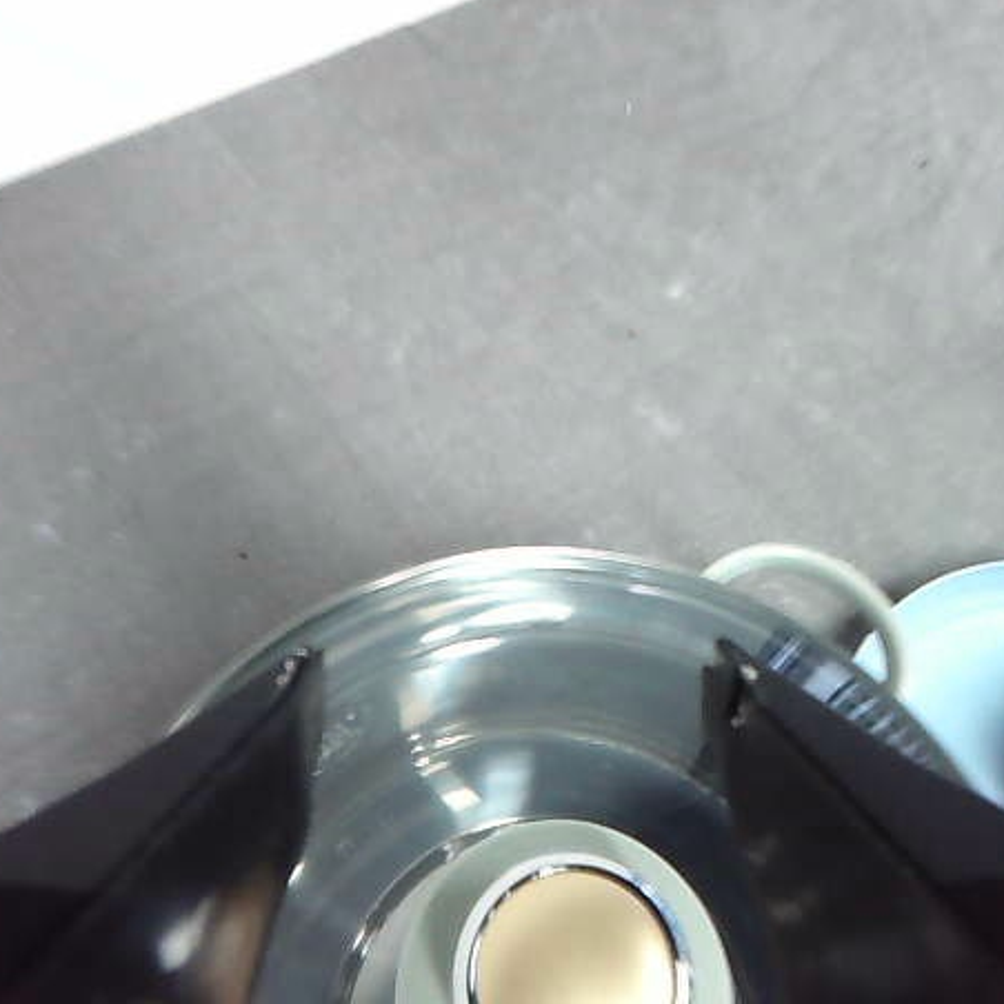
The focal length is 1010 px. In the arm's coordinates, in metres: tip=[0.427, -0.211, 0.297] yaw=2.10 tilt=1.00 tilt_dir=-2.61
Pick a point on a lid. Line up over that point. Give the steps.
Lid: at (523, 649)
Where the gripper would land: (517, 869)
Error right in the picture ≈ 0.002 m
Error up in the picture ≈ 0.078 m
Picture right, in the arm's axes = (cos(yaw), sin(yaw)) = (cos(2.10), sin(2.10)) = (-0.505, 0.863)
Picture up, in the arm's axes = (-sin(yaw), cos(yaw)) = (-0.863, -0.505)
Move = error right * picture right + error up * picture up = 0.002 * (-0.505, 0.863) + 0.078 * (-0.863, -0.505) = (-0.068, -0.038) m
New position = tip + move = (0.427, -0.211) + (-0.068, -0.038) = (0.359, -0.249) m
Distance to move = sqrt((-0.068)^2 + (-0.038)^2) = 0.078 m
Lined up before the move (within 0.02 m)? 0.078 >= 0.02, so no
